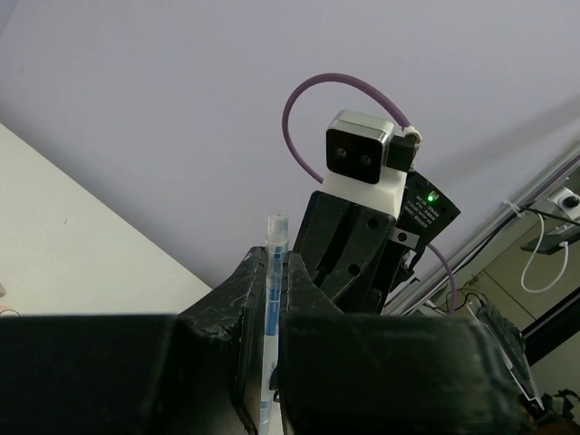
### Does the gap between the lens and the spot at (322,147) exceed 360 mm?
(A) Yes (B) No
A

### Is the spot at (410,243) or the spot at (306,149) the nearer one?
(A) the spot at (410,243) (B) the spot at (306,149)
A

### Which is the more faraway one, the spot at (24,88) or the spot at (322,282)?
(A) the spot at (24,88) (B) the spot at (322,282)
A

